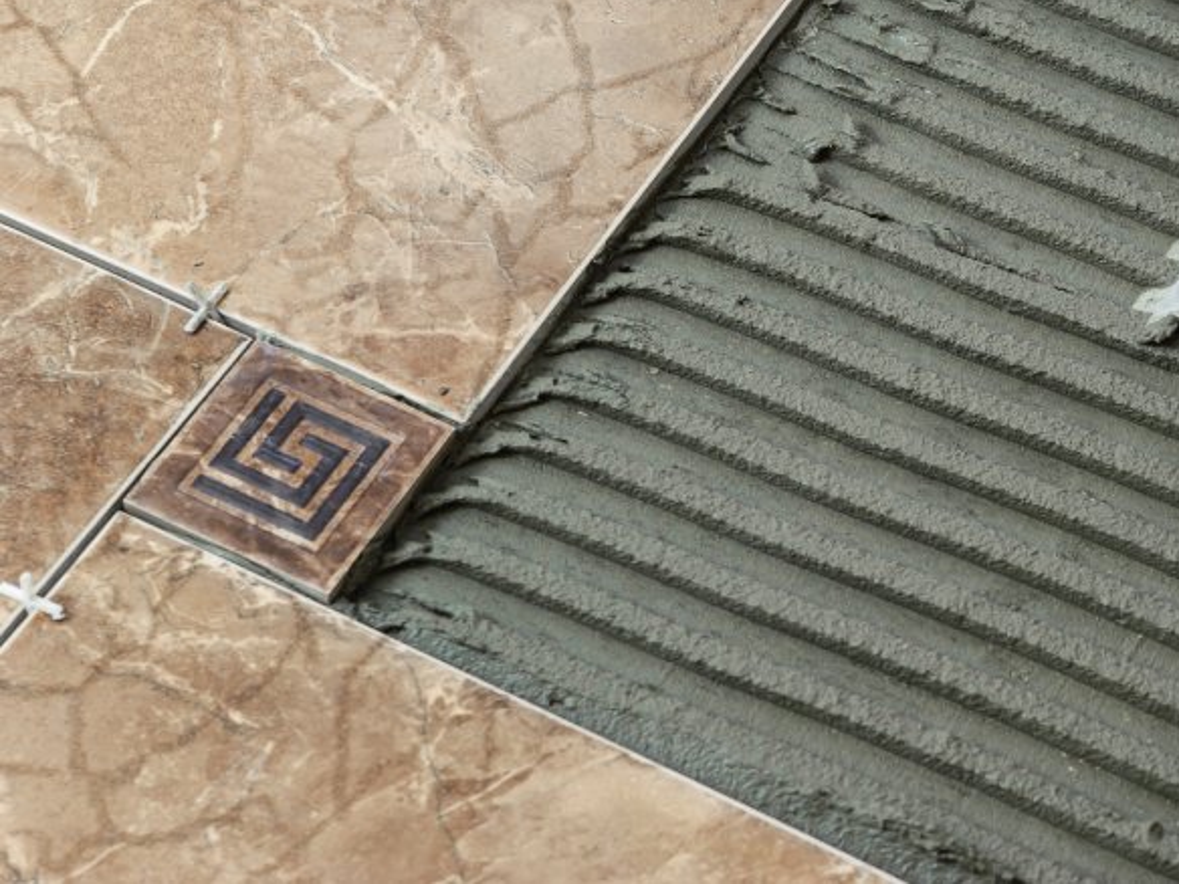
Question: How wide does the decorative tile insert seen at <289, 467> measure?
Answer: 8.2 cm

